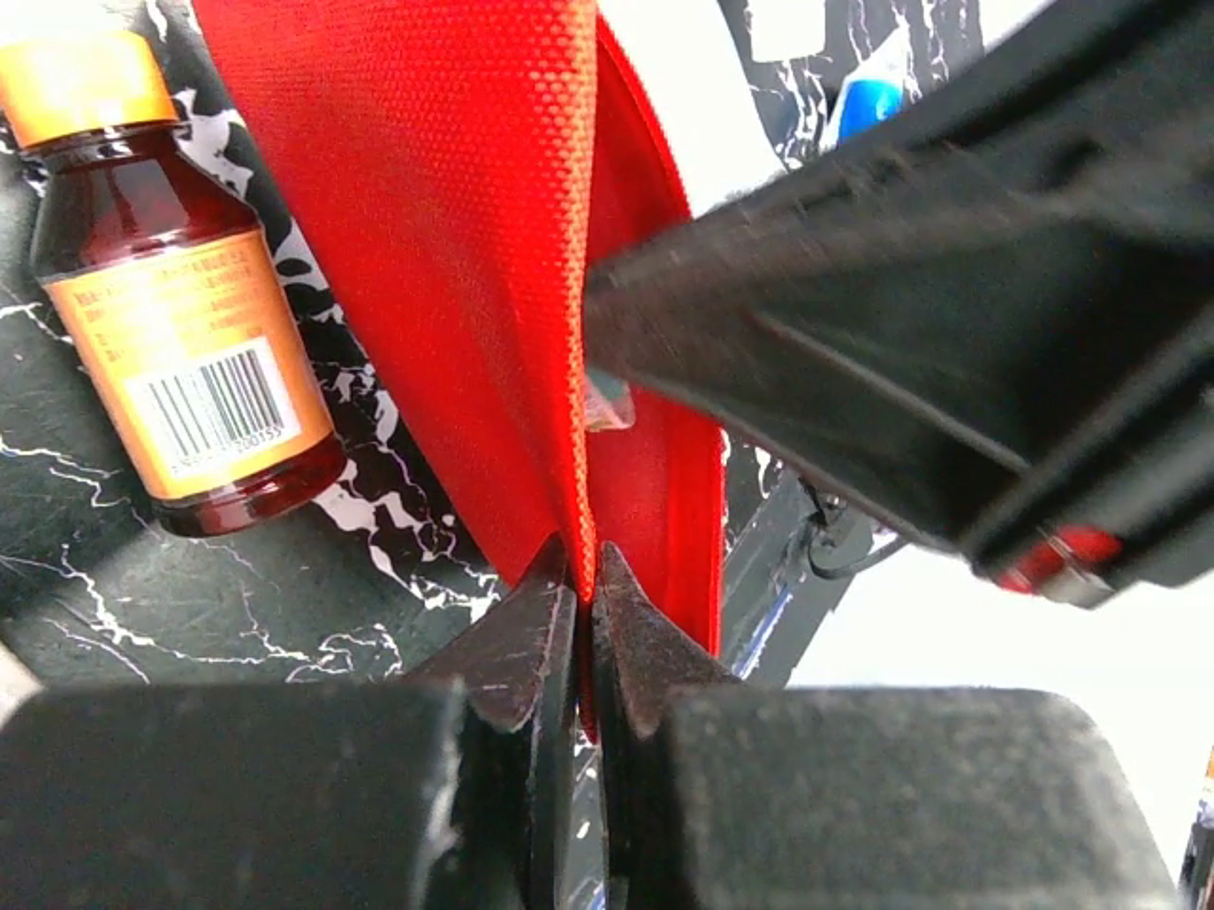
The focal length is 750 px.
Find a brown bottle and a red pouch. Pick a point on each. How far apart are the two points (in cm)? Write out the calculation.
Brown bottle: pixel (154, 266), depth ~ 14.1 cm
Red pouch: pixel (461, 150), depth ~ 10.2 cm
Difference in the image plane ~ 6.6 cm
Depth difference = 14.1 - 10.2 = 3.9 cm
Distance = sqrt(difference in the image plane**2 + depth difference**2) = sqrt(6.6**2 + 3.9**2) = 7.7 cm
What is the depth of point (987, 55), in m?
0.107
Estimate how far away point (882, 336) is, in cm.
10.8
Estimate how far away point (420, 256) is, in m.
0.134
